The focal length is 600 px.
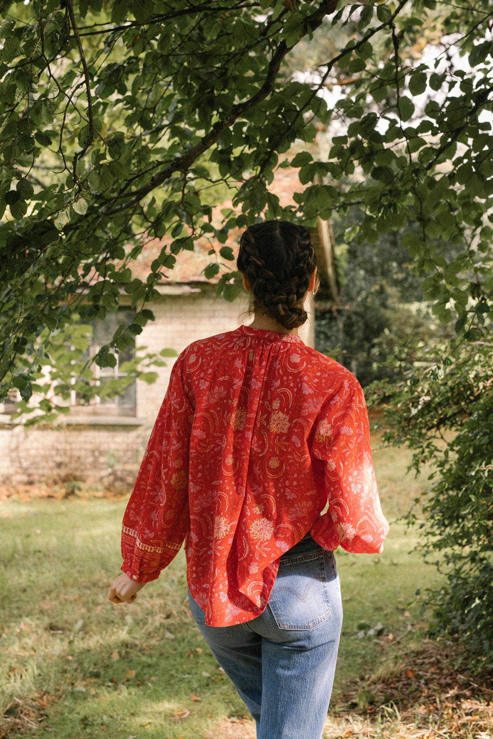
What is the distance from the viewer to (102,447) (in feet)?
31.3

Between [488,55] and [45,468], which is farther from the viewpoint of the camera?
[45,468]

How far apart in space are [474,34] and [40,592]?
5.07 m

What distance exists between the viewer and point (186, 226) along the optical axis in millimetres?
6891

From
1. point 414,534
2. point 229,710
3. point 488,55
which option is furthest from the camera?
point 414,534

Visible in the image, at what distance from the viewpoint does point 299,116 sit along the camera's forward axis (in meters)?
2.92

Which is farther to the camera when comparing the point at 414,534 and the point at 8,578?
the point at 414,534

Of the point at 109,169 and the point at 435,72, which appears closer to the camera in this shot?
the point at 109,169

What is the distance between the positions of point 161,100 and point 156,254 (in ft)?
19.7

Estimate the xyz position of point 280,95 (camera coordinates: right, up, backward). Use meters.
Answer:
(0.16, 1.29, -2.83)

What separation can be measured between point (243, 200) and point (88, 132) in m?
1.15

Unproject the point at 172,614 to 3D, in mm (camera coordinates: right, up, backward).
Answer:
(-570, -1882, -4609)

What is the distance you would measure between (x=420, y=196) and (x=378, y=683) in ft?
8.97

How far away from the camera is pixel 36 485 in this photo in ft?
31.4

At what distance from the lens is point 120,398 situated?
980 centimetres

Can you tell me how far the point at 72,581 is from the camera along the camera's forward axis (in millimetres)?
5293

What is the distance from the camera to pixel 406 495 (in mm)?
8594

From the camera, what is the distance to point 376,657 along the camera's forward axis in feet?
12.5

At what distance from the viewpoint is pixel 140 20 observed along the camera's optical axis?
2.29 meters

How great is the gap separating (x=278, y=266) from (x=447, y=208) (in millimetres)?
1912

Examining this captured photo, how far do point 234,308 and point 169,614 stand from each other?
5.22 m

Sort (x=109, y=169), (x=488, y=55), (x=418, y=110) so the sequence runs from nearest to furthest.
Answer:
(x=109, y=169) → (x=488, y=55) → (x=418, y=110)

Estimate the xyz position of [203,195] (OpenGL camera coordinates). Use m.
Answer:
(-0.35, 1.44, -4.94)
